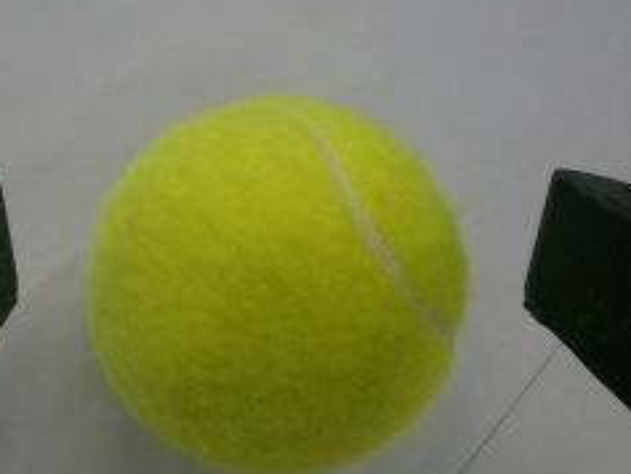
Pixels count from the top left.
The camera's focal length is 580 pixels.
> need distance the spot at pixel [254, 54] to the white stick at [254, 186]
I don't see any white stick in this image.
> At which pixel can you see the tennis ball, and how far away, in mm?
[278, 283], 74mm
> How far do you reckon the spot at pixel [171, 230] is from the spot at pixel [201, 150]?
13mm
